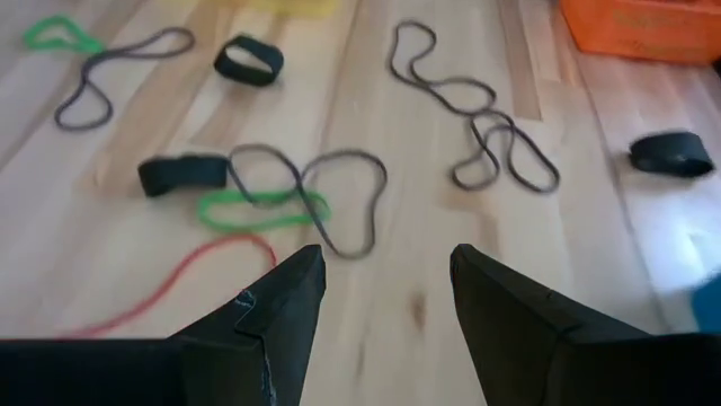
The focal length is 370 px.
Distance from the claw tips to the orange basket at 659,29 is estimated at 0.36 metres.
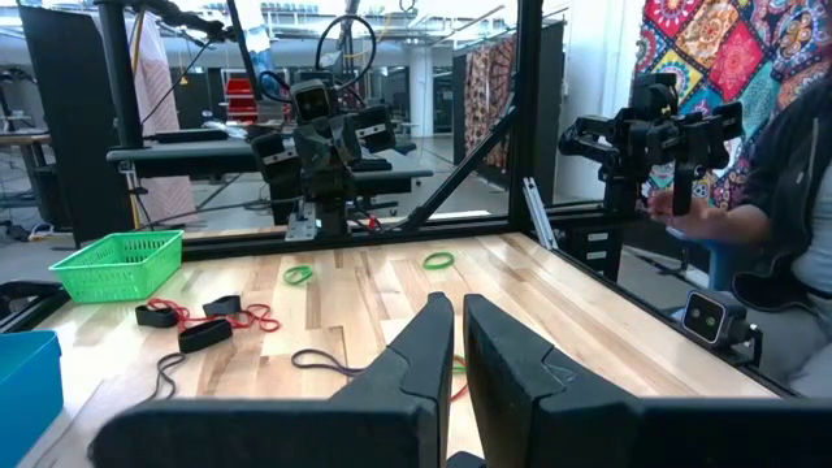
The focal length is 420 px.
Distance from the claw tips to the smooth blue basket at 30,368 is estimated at 0.38 metres.
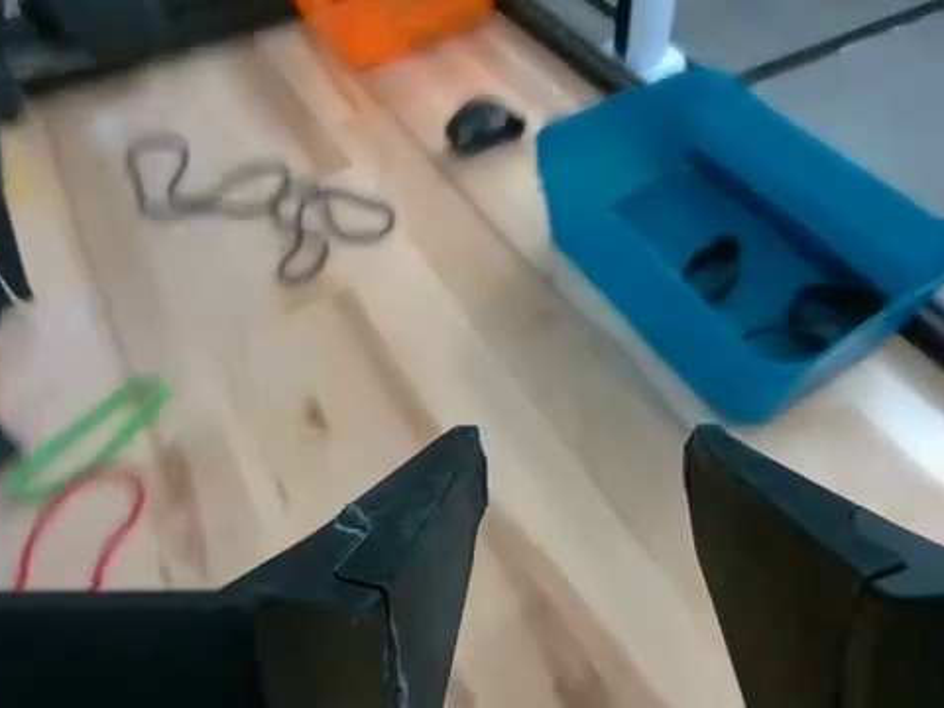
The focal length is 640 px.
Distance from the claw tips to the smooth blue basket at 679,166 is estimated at 0.34 metres.
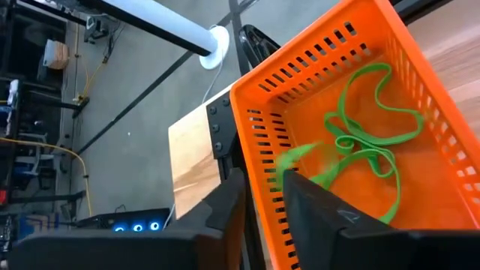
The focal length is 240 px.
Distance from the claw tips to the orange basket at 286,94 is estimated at 0.11 metres.
